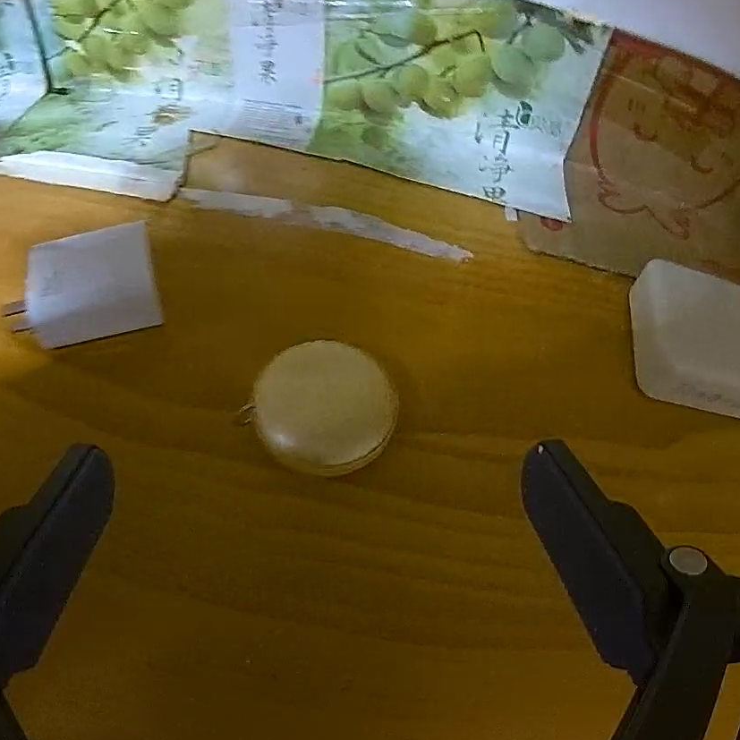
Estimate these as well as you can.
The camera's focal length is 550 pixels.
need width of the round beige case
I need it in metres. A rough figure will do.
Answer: 0.05 m
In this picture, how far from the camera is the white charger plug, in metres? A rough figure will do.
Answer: 0.21 m
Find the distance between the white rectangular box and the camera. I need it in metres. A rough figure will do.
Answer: 0.20 m
